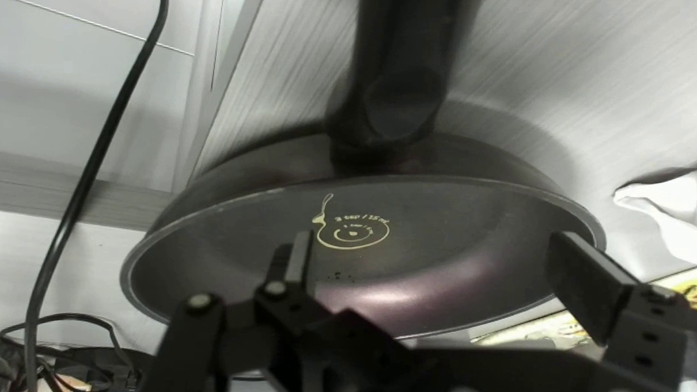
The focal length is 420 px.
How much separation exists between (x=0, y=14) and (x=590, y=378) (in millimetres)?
517

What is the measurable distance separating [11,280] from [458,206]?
1.310ft

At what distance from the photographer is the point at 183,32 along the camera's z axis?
1.606 feet

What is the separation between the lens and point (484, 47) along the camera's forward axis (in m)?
0.190

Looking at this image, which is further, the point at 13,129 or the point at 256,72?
the point at 13,129

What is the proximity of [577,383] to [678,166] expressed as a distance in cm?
27.4

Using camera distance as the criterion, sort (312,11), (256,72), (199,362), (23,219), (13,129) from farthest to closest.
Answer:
1. (13,129)
2. (23,219)
3. (256,72)
4. (312,11)
5. (199,362)

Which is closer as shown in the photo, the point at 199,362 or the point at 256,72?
the point at 199,362

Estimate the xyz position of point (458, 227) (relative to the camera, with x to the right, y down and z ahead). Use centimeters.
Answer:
(7.8, 2.2, 29.8)

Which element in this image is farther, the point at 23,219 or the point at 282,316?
the point at 23,219

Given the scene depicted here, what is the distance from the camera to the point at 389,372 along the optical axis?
3.16 inches

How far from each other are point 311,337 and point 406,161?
0.100 metres

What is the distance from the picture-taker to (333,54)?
7.37 inches

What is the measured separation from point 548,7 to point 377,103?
0.090 m

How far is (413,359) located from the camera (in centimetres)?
8.4

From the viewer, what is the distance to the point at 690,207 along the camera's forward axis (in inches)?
10.72

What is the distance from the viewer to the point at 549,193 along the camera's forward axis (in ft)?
0.622

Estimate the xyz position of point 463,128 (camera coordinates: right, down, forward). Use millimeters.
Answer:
(65, -38, 238)

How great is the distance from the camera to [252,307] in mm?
113

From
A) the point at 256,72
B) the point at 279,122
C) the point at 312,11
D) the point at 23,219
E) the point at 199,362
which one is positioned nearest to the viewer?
the point at 199,362

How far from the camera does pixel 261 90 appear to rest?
0.664 ft

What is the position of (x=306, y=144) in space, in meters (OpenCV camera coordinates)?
(-0.019, -0.024, 0.195)

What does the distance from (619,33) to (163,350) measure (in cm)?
21.5
